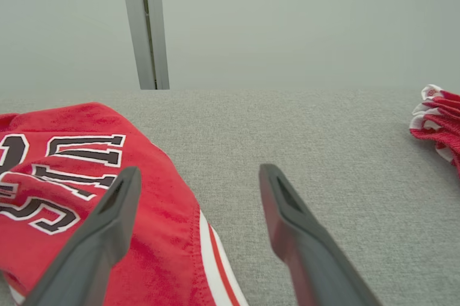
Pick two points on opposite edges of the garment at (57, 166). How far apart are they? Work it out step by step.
Actual span ≈ 13.7 cm
Edges: (0, 269), (93, 103)
Span in pixels = √((93 - 0)² + (269 - 103)²) = 190 px
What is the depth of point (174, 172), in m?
0.201
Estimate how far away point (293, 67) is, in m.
0.700
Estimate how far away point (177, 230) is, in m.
0.170
